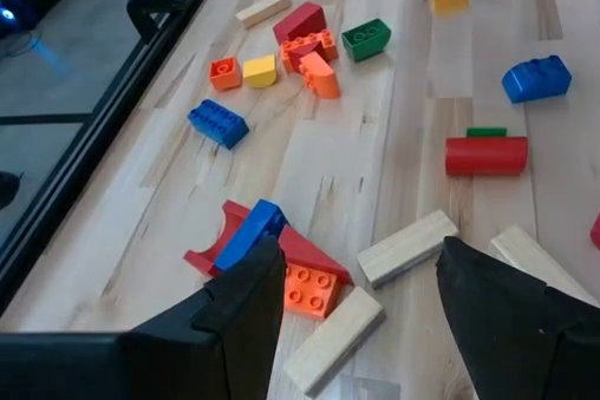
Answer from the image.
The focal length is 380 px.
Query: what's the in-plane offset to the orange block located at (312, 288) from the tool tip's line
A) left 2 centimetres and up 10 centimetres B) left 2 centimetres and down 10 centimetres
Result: B
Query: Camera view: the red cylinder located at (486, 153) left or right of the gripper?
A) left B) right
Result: B
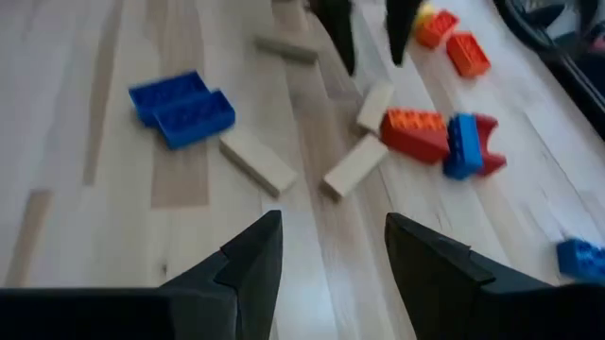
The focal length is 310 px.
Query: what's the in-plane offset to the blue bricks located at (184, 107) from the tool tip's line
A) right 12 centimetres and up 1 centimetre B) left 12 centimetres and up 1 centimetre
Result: B
